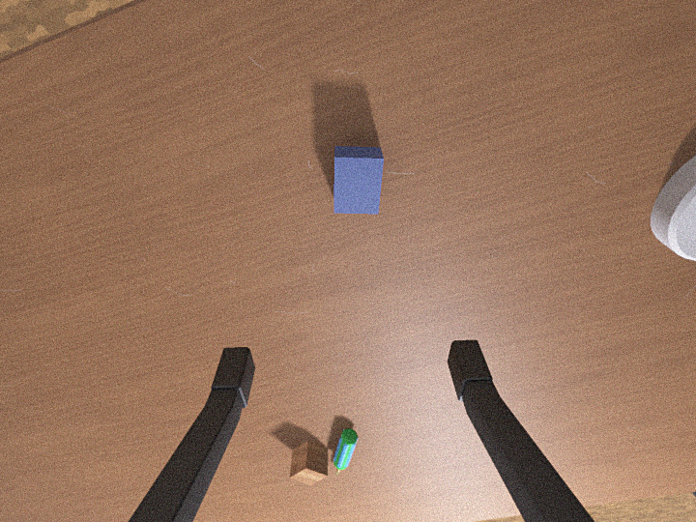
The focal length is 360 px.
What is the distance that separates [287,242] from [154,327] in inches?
6.01

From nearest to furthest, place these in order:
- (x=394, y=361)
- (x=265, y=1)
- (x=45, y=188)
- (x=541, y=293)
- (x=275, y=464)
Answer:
(x=265, y=1)
(x=45, y=188)
(x=541, y=293)
(x=394, y=361)
(x=275, y=464)

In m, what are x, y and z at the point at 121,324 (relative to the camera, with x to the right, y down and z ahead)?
(-0.196, 0.055, 0.308)

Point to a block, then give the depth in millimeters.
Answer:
(358, 179), 213 millimeters

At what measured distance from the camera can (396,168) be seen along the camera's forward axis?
0.230m

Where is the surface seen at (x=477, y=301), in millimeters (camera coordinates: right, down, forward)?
(110, 34, 302)

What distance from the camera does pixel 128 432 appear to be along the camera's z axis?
41.5 cm

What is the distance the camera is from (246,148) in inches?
8.64

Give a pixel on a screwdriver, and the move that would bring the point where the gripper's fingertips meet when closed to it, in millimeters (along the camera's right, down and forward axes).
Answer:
(344,449), offset (-5, 183, 282)

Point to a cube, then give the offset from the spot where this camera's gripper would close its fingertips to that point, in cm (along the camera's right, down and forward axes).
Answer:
(309, 463), offset (-4.6, 20.3, 28.8)

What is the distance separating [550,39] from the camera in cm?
18.9

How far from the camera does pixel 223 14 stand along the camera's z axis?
0.179 meters

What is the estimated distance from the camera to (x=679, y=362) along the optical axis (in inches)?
14.22

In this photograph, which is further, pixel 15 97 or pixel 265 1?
pixel 15 97

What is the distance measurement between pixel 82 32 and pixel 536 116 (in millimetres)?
252

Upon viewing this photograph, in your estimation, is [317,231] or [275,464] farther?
[275,464]

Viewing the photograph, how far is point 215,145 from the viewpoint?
0.218 metres

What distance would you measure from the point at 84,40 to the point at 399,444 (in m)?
0.478

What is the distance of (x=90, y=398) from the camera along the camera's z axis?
1.223 ft
